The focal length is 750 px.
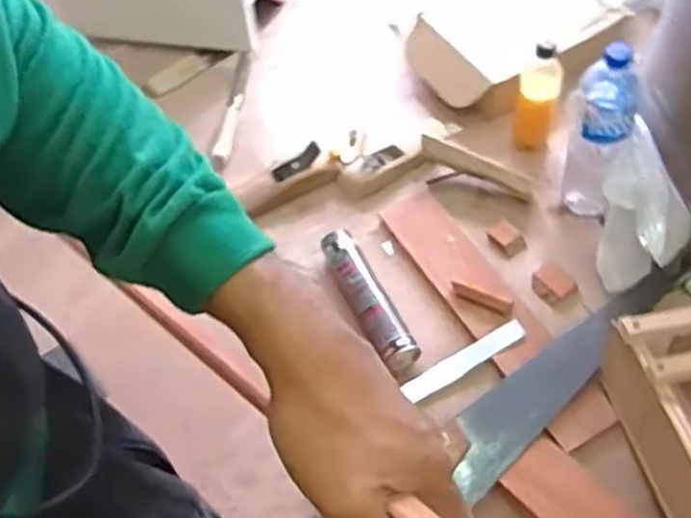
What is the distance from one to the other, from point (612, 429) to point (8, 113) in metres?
0.760

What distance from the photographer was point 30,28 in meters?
0.351

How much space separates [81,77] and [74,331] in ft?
2.404

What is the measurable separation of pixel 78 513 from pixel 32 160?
0.918ft

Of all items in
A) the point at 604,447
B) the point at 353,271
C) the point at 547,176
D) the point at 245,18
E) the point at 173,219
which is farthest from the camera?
the point at 245,18

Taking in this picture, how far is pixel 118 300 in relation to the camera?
1.043 meters

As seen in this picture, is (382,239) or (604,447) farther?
(382,239)

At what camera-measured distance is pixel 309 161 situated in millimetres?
1123

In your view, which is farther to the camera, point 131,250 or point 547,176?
point 547,176

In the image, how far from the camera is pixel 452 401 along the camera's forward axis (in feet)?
3.047

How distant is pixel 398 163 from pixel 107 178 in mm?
805

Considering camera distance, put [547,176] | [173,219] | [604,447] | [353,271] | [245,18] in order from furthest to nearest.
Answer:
1. [245,18]
2. [547,176]
3. [353,271]
4. [604,447]
5. [173,219]

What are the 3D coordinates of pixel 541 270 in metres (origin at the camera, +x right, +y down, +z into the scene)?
(0.265, 0.016, 1.007)

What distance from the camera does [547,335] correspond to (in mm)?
979

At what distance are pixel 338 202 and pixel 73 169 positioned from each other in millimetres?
793

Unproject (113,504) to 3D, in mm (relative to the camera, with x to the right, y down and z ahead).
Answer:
(-164, 174, 532)

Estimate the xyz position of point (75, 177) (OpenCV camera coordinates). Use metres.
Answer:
(-0.124, -0.037, 0.352)

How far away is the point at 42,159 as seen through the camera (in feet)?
1.156

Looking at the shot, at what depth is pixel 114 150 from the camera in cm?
35.7

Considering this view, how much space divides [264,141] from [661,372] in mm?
703

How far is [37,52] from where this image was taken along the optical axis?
0.348 metres

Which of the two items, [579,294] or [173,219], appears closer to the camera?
[173,219]

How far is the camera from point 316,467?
0.350 m
